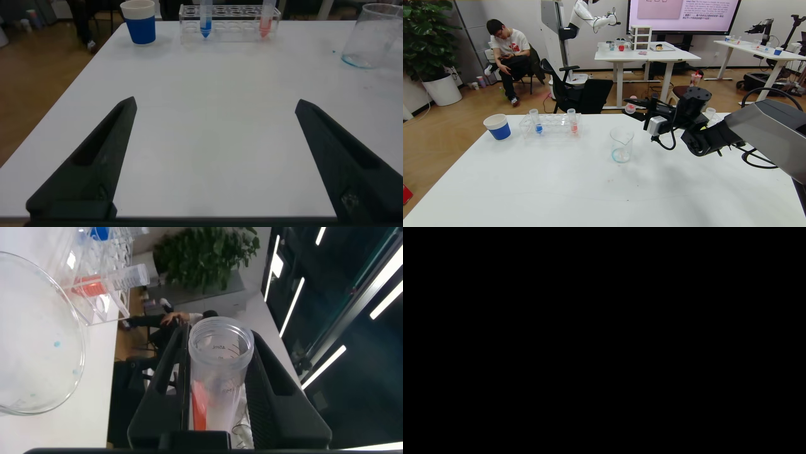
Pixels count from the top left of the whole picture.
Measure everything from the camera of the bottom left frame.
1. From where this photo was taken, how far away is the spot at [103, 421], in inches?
About 12.8 in.
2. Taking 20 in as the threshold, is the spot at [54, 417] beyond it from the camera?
no
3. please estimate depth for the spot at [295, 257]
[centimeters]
430.6 cm.
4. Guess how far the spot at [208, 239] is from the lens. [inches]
It's roughly 103.7 in from the lens.
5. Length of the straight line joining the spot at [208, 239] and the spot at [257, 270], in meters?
They're about 1.478 m apart.
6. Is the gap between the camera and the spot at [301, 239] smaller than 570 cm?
yes
